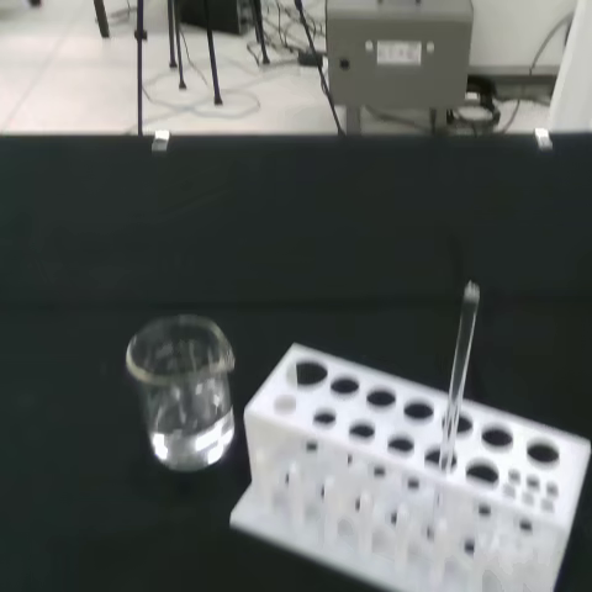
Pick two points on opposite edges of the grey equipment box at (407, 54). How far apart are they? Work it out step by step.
Actual size ≈ 44.1 cm
Endpoints: (328, 54), (468, 54)
Apparent size = 468 − 328 = 140 px
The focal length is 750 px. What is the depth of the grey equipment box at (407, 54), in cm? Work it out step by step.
Distance = focal length × actual size ÷ apparent size = 750 × 44.1 ÷ 140 = 236.2 cm
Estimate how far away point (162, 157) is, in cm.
94.3
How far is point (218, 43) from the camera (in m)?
3.098
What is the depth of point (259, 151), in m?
0.965
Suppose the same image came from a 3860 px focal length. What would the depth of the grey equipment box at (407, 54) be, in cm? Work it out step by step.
Distance = focal length × actual size ÷ apparent size = 3860 × 44.1 ÷ 140 = 1215.9 cm
